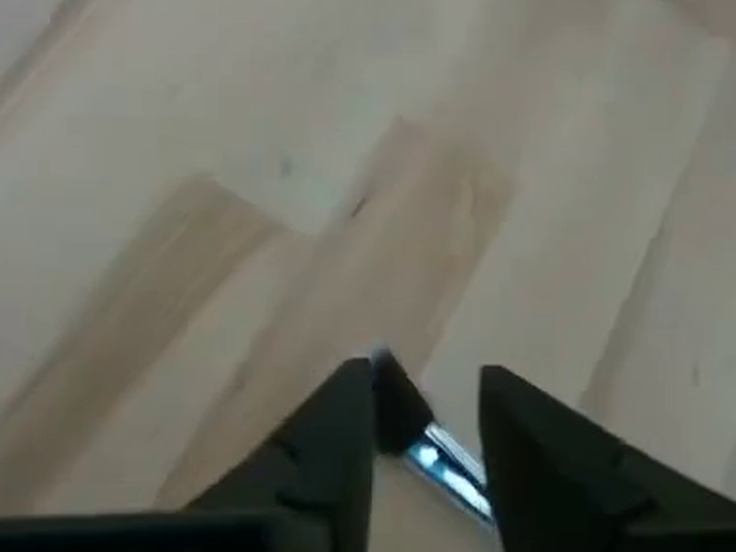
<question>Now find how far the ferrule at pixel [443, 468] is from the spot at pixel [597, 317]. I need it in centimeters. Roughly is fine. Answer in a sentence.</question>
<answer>The estimated distance from the ferrule at pixel [443, 468] to the spot at pixel [597, 317] is 7 centimeters.</answer>
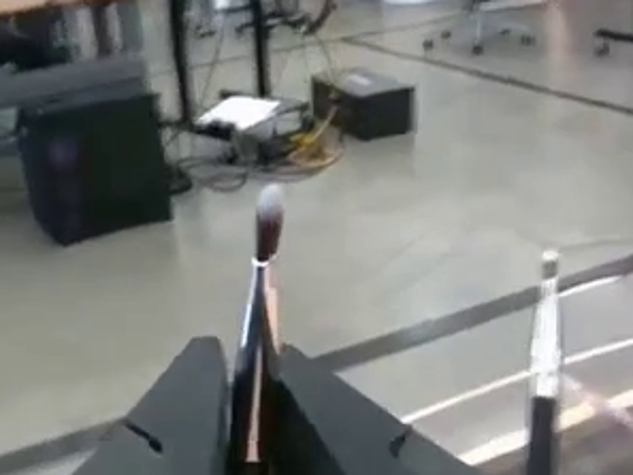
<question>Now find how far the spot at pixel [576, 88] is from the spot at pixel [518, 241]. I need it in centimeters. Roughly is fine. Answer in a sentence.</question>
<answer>The estimated distance from the spot at pixel [576, 88] to the spot at pixel [518, 241] is 170 centimeters.</answer>
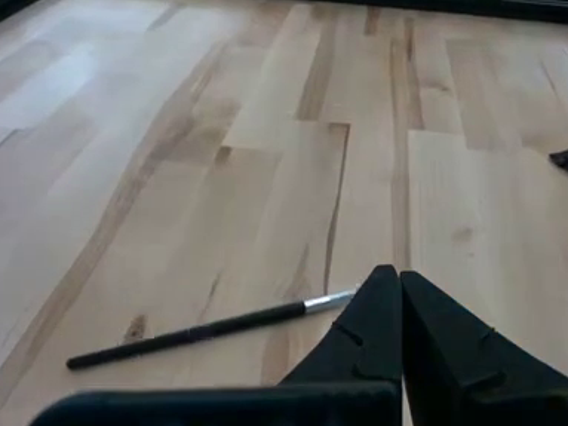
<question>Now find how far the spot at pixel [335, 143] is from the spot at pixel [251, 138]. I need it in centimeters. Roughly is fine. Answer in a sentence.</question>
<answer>The estimated distance from the spot at pixel [335, 143] to the spot at pixel [251, 138] is 6 centimeters.</answer>
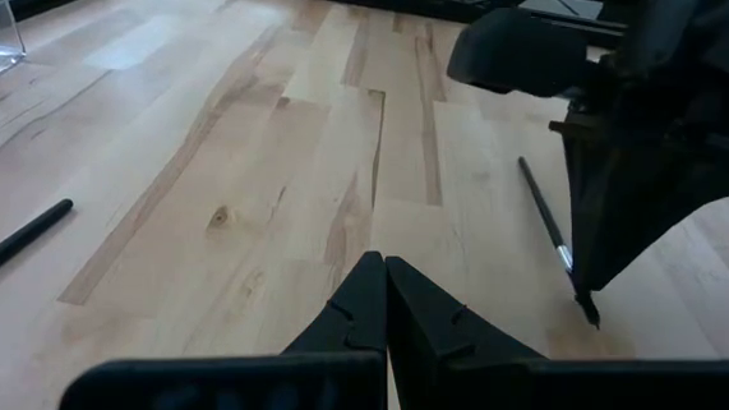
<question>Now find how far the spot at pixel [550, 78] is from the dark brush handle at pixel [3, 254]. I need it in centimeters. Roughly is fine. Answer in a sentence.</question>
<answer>The estimated distance from the spot at pixel [550, 78] to the dark brush handle at pixel [3, 254] is 25 centimeters.</answer>
